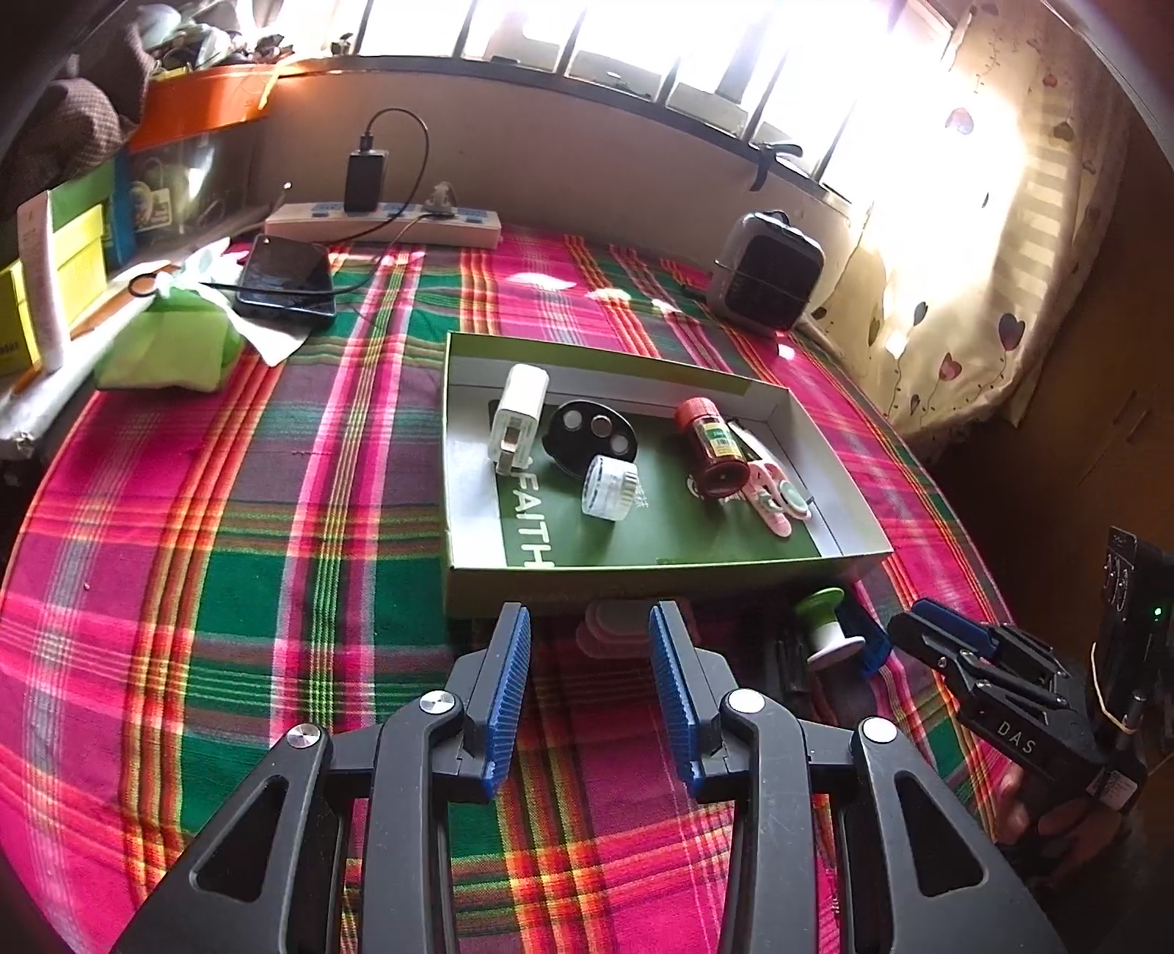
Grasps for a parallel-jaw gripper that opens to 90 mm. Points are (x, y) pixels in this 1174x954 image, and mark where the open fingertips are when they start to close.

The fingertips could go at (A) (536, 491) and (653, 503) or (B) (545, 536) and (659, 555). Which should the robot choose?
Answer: A

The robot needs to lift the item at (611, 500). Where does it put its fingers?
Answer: [[555, 496], [639, 514]]

